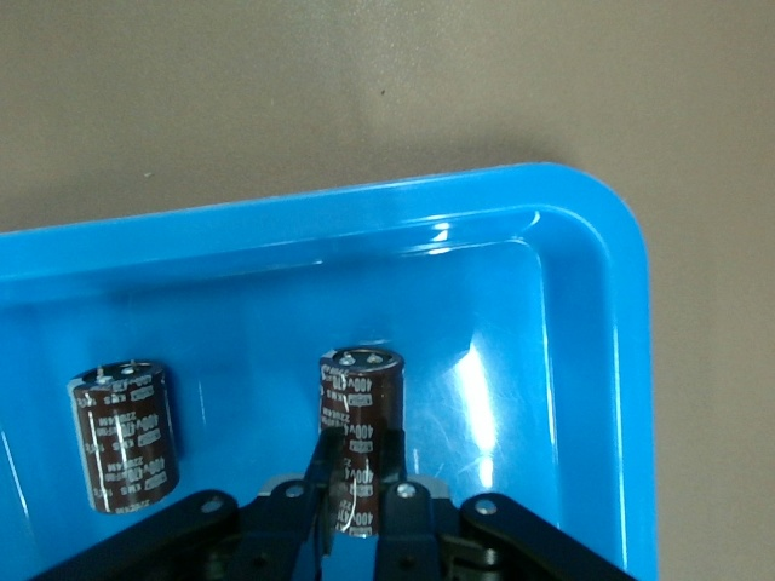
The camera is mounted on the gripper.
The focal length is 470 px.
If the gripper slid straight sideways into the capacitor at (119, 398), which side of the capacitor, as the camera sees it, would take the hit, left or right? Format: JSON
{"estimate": "right"}
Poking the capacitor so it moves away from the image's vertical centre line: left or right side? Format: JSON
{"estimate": "right"}
